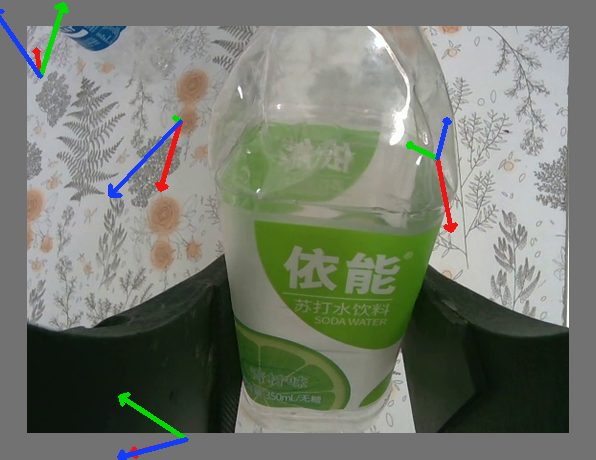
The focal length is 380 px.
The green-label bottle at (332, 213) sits 8 centimetres from the camera.
